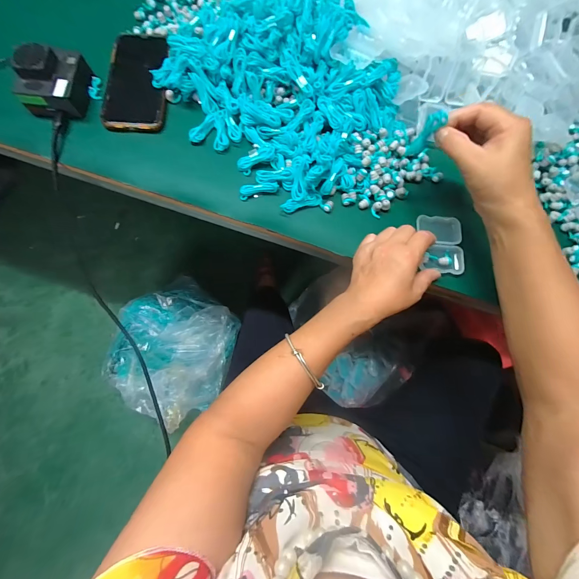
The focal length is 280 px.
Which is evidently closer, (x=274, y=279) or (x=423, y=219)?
(x=423, y=219)

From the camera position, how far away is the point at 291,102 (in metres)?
0.378

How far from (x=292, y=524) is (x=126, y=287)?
44.45 inches

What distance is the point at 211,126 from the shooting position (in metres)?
0.378

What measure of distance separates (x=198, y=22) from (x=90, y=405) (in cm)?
107.8

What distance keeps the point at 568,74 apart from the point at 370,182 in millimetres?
320

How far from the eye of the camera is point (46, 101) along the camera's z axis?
0.350 m

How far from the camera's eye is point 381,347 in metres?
0.716

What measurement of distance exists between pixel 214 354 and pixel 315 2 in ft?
2.469

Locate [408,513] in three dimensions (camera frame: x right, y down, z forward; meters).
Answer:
(0.103, 0.193, 0.241)

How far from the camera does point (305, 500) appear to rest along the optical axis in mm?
223

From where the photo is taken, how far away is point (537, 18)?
394 millimetres

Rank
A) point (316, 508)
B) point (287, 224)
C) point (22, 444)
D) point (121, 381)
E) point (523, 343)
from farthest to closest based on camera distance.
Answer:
point (22, 444) → point (121, 381) → point (287, 224) → point (523, 343) → point (316, 508)

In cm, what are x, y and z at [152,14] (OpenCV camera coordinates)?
(-20.6, -41.3, 41.6)

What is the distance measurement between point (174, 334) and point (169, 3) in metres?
0.695

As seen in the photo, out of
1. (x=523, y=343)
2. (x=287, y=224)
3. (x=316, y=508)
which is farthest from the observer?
(x=287, y=224)

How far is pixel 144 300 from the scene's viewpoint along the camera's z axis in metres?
0.856

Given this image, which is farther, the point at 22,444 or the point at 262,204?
the point at 22,444

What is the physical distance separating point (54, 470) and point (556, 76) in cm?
153.2

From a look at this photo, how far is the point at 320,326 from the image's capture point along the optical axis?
300 millimetres

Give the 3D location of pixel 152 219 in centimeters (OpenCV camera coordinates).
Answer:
(-52.4, -26.9, 106.3)

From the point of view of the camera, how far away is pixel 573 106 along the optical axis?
412 mm

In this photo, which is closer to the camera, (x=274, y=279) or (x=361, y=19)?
(x=361, y=19)
